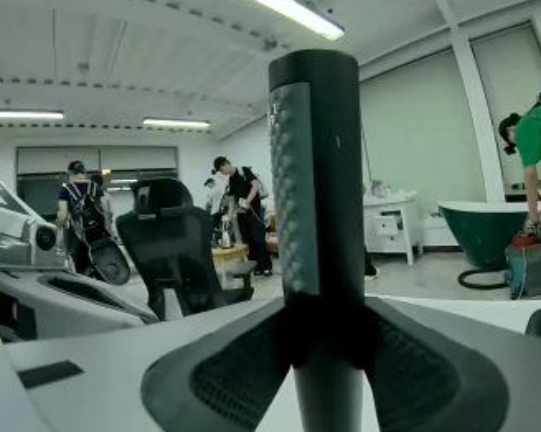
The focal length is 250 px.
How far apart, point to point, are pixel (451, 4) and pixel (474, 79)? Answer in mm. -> 948
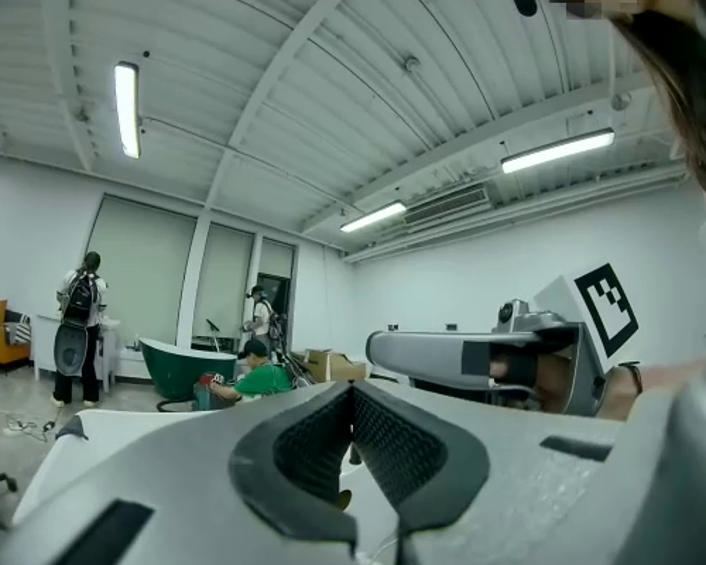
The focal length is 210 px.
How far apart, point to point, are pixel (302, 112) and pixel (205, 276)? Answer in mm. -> 2790
